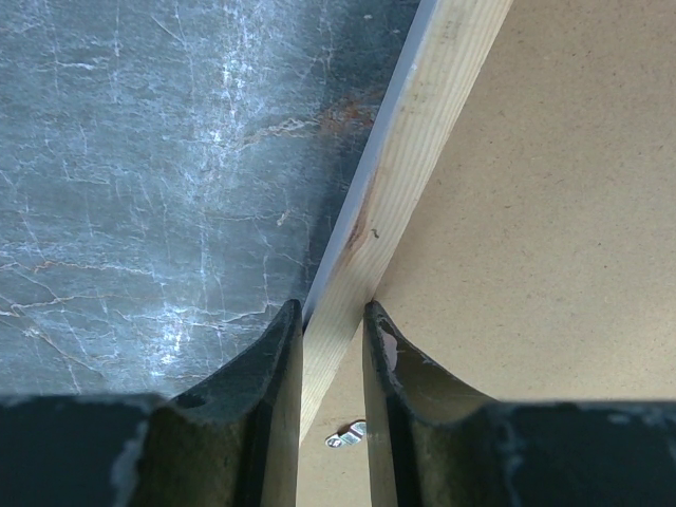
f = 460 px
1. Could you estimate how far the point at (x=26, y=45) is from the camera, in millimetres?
Approximately 119 mm.
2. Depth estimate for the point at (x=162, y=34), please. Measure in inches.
Approximately 4.6 in.
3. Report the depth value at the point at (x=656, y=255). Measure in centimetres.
Approximately 14.8 cm.
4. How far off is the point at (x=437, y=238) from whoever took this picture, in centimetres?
Approximately 14.4 cm.
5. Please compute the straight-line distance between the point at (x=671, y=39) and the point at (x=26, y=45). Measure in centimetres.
Approximately 16.6 cm.
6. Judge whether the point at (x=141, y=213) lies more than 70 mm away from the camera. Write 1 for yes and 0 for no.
1
